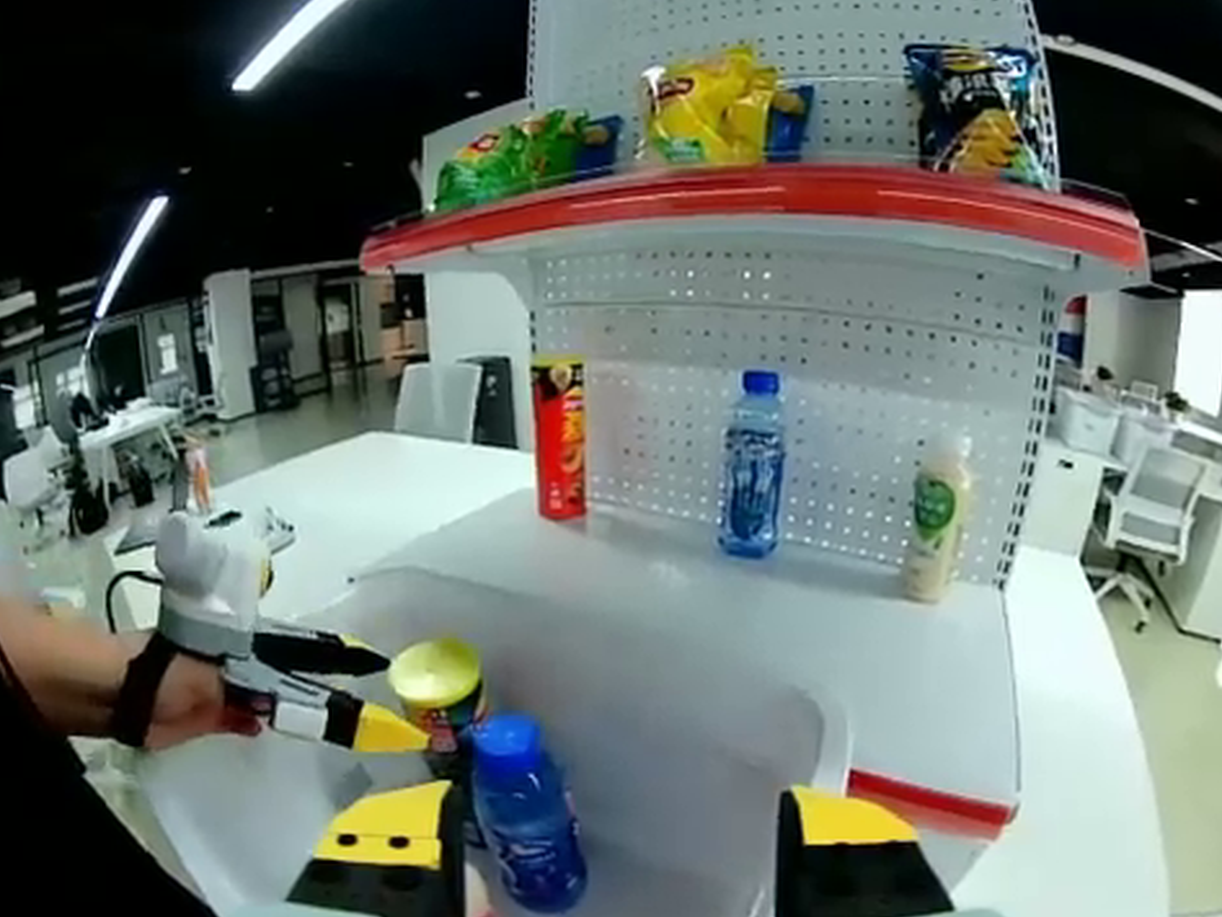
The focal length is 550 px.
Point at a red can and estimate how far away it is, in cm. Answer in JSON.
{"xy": [559, 375], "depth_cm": 64.7}
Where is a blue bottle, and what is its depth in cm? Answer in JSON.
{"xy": [525, 812], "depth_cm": 31.2}
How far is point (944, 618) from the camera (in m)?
0.483
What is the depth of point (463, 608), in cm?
43.1
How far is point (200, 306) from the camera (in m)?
4.983
